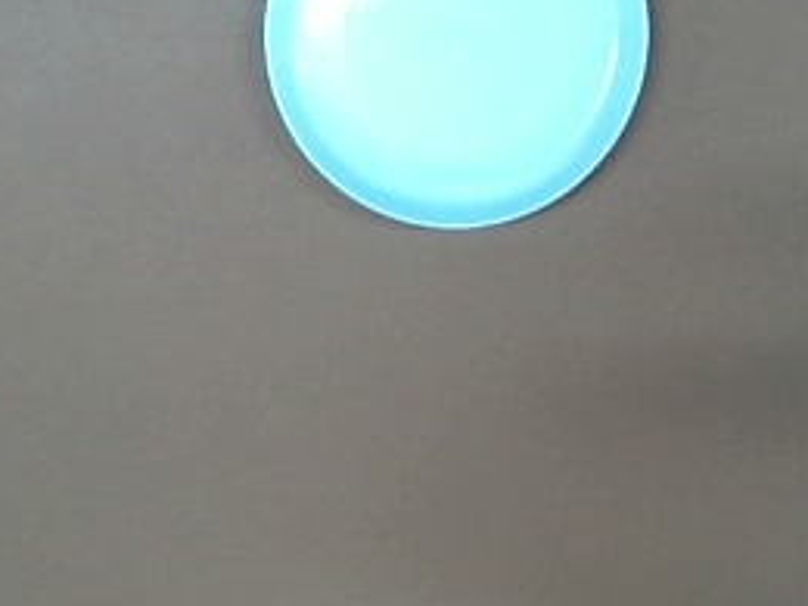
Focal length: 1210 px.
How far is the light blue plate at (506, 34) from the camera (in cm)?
58.9
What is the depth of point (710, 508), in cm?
63.3
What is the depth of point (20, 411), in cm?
64.5
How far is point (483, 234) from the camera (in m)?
0.616
